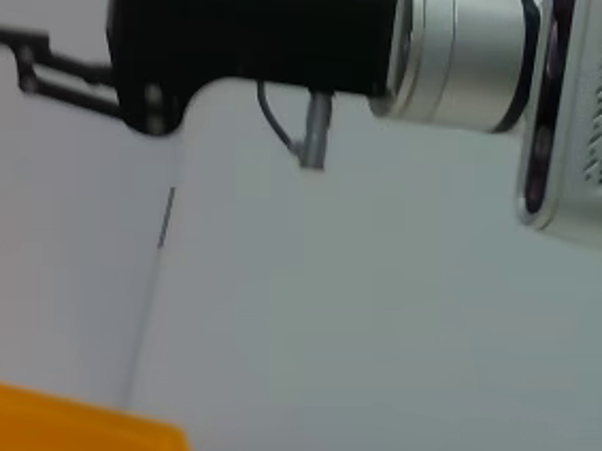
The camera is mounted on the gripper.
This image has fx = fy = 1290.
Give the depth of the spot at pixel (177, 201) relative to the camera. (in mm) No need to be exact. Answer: 937 mm
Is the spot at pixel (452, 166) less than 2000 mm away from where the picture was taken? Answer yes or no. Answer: yes
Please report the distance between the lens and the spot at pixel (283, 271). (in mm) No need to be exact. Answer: 928 mm
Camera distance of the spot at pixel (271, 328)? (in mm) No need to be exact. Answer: 931 mm
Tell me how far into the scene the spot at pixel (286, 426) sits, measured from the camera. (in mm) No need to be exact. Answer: 932 mm
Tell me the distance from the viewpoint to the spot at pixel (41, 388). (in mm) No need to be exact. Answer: 829 mm
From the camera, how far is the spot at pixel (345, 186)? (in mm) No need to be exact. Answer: 920 mm
